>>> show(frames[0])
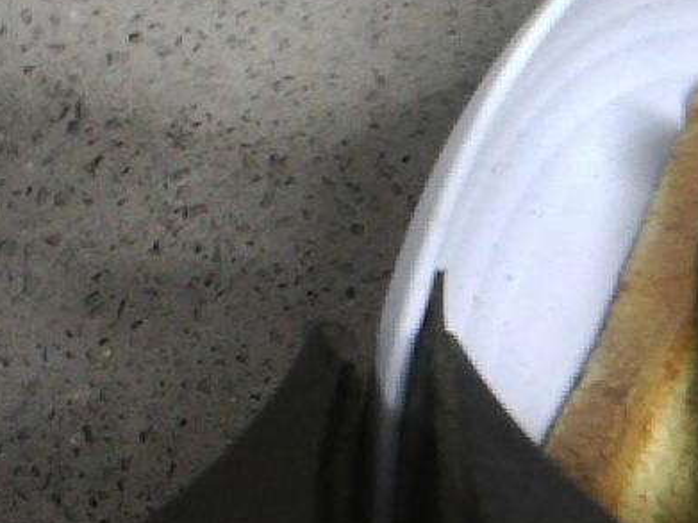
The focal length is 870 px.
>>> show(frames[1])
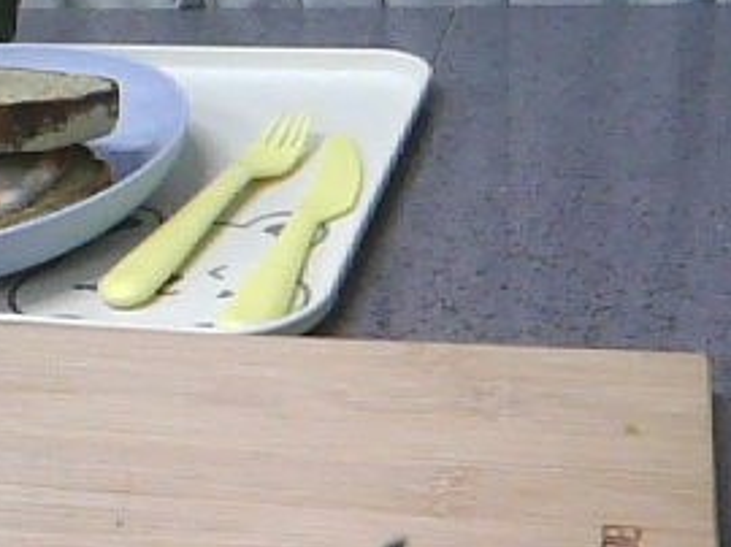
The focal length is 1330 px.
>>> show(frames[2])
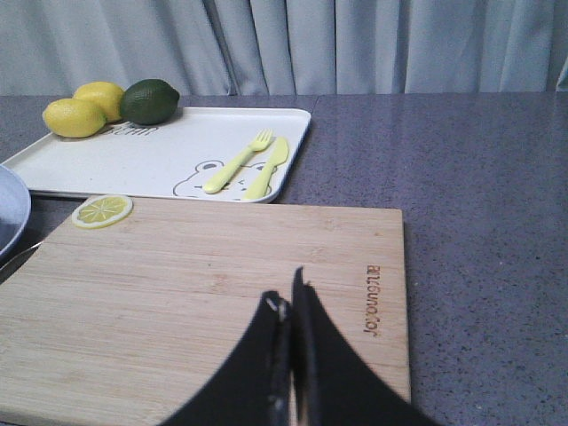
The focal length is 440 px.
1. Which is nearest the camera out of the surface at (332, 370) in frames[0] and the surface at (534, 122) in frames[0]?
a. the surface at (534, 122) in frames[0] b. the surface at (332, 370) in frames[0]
b. the surface at (332, 370) in frames[0]
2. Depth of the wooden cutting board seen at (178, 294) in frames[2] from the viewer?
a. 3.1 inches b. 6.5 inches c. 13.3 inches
c. 13.3 inches
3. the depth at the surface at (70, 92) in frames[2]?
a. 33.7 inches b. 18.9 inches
a. 33.7 inches
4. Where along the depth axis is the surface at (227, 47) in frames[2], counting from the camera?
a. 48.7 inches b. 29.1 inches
b. 29.1 inches
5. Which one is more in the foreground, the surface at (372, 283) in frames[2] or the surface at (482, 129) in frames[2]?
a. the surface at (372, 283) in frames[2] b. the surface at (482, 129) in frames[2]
a. the surface at (372, 283) in frames[2]
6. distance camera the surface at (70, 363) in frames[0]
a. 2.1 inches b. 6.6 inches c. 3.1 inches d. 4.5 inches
b. 6.6 inches
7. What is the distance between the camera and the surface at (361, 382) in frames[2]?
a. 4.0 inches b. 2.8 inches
b. 2.8 inches
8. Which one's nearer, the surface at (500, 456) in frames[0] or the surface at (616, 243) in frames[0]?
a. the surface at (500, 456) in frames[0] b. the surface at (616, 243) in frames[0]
a. the surface at (500, 456) in frames[0]
